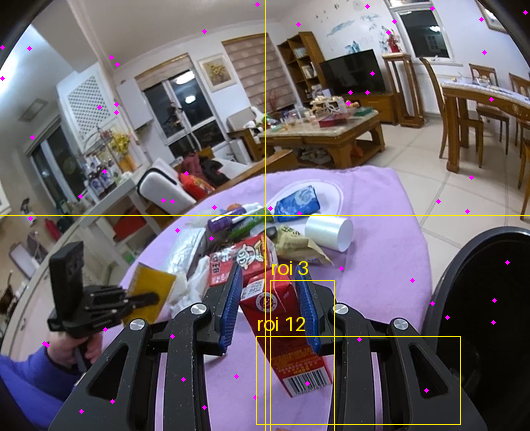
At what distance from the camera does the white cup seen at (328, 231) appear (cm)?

25.7

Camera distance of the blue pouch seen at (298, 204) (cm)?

36.0

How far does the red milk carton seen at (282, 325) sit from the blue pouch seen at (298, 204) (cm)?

27.6

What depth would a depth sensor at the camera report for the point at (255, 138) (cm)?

291.0

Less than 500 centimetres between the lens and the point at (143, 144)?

yep

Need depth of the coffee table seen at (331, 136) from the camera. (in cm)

154.5

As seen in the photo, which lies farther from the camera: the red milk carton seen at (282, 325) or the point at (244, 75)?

point at (244, 75)

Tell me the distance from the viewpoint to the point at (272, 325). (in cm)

10.3

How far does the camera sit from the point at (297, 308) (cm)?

10.1

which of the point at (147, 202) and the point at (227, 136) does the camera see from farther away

point at (227, 136)

